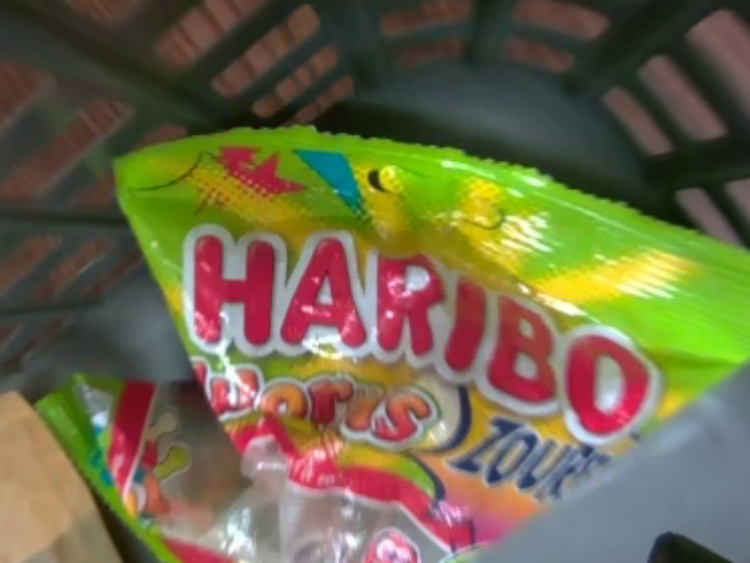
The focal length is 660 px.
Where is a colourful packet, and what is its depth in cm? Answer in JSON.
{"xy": [452, 323], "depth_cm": 13.2}
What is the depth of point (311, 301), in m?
0.138
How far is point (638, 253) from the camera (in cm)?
12.9
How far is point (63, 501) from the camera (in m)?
0.193
